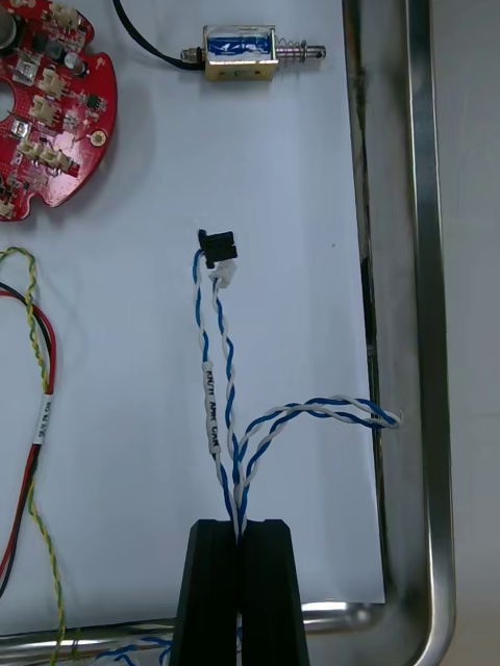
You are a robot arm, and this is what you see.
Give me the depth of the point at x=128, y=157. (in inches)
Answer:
I'd say 7.1 inches.
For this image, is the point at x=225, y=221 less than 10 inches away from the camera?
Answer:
yes
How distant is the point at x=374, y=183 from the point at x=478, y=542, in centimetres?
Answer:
Roughly 18.3 centimetres.
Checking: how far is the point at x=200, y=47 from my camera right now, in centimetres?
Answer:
Roughly 17.3 centimetres from the viewpoint.
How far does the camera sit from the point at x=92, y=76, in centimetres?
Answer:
Maybe 16.5 centimetres.
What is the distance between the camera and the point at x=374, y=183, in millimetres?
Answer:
I'd estimate 178 millimetres.
